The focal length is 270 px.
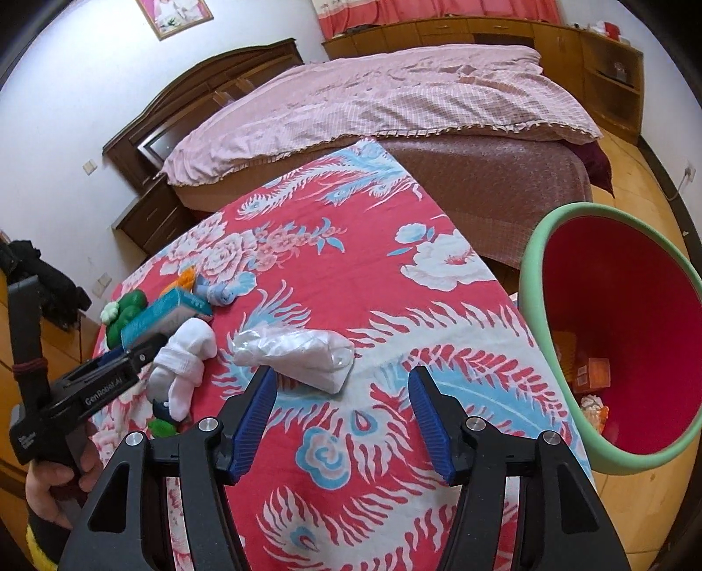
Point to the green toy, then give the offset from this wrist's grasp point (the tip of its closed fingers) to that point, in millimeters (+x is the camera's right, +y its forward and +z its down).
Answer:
(125, 308), offset (-299, 150, -27)

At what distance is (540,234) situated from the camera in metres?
0.168

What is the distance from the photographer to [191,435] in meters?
0.069

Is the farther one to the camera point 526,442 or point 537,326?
point 537,326

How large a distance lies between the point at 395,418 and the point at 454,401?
5.2 centimetres

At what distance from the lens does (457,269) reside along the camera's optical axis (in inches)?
6.71

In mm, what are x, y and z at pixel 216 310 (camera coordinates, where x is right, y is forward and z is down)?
(-122, 237, 9)

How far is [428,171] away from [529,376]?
0.539m

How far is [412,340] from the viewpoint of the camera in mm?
155

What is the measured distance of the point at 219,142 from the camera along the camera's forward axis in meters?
1.019

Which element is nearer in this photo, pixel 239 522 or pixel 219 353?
pixel 239 522

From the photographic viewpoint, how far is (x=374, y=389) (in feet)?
0.482

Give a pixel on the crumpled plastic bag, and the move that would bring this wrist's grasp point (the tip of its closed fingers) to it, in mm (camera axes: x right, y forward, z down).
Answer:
(303, 356), offset (-23, 12, -7)

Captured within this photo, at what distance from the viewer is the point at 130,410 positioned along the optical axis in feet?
0.685

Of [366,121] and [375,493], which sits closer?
[375,493]

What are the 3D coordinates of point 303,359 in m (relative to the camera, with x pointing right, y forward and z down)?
(-0.022, 0.143, 0.032)

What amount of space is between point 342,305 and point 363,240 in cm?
6.2

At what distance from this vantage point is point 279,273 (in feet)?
0.758

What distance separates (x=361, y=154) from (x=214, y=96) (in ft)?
6.812
